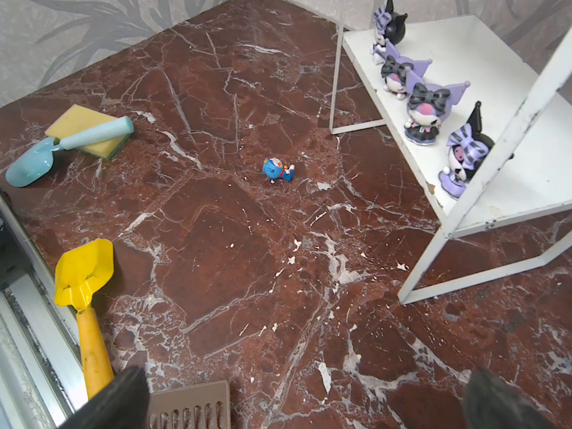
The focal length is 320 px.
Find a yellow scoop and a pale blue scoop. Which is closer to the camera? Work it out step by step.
Yellow scoop: at (86, 263), depth: about 39.5 cm
Pale blue scoop: at (35, 162), depth: about 48.7 cm
Compare the depths: 39.5 < 48.7
Closer: yellow scoop
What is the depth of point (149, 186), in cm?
48.8
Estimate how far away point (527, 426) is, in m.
0.068
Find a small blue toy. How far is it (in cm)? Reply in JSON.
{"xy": [273, 170], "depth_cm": 47.7}
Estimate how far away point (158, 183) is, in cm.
49.3
